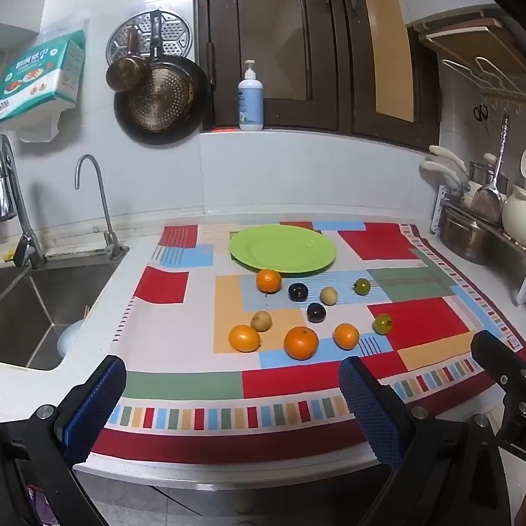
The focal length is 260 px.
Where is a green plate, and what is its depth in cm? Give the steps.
Location: (283, 251)
Opposite edges: (228, 246), (336, 253)
Size in the image = √((336 - 228)² + (253 - 246)²) = 108 px
Real size ≈ 21.8 cm
Distance = focal length · real size / size in the image = 260 · 21.8 / 108 = 52.5 cm
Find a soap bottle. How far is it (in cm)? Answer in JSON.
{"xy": [251, 98], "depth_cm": 47.8}
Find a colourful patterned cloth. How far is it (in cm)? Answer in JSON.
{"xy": [277, 377], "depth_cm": 27.3}
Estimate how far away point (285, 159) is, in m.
0.561
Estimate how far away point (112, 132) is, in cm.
49.8
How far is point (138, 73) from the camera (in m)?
0.364
